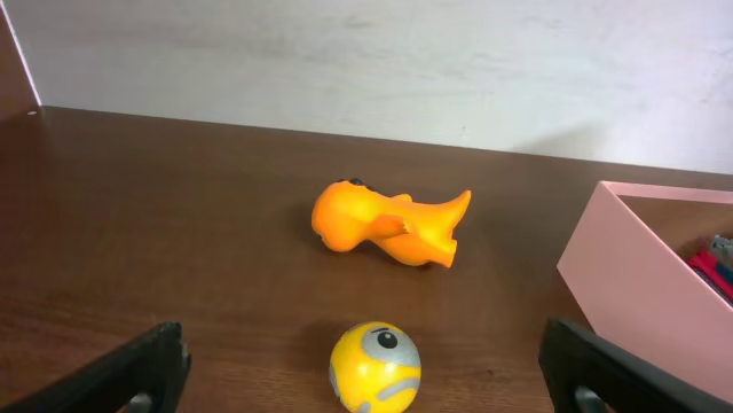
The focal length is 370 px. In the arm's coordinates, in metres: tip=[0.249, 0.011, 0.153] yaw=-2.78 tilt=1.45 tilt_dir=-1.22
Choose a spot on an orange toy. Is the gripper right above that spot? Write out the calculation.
Orange toy: pixel (408, 227)
Spot straight below the gripper: below the picture
Offset right in the picture ≈ 0.045 m
Offset up in the picture ≈ 0.199 m
Picture right, in the arm's axes = (cos(yaw), sin(yaw)) = (cos(-2.78), sin(-2.78)) = (-0.935, -0.354)
Picture up, in the arm's axes = (-sin(yaw), cos(yaw)) = (0.354, -0.935)
Move = offset right × picture right + offset up × picture up = 0.045 × (-0.935, -0.354) + 0.199 × (0.354, -0.935) = (0.028, -0.202) m
Goal = tip + move = (0.249, 0.011) + (0.028, -0.202) = (0.277, -0.191) m
Length of the move = √(0.028² + (-0.202)²) = 0.204 m
Lined up (within 0.02 m)? 0.204 ≥ 0.02, so no
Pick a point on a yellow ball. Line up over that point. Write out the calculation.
Yellow ball: pixel (375, 357)
Spot straight below the gripper: below the picture
Offset right in the picture ≈ 0.015 m
Offset up in the picture ≈ 0.074 m
Picture right, in the arm's axes = (cos(yaw), sin(yaw)) = (cos(-2.78), sin(-2.78)) = (-0.935, -0.354)
Picture up, in the arm's axes = (-sin(yaw), cos(yaw)) = (0.354, -0.935)
Move = offset right × picture right + offset up × picture up = 0.015 × (-0.935, -0.354) + 0.074 × (0.354, -0.935) = (0.012, -0.074) m
Goal = tip + move = (0.249, 0.011) + (0.012, -0.074) = (0.261, -0.063) m
Length of the move = √(0.012² + (-0.074)²) = 0.075 m
Lined up before the move (within 0.02 m)? 0.075 ≥ 0.02, so no
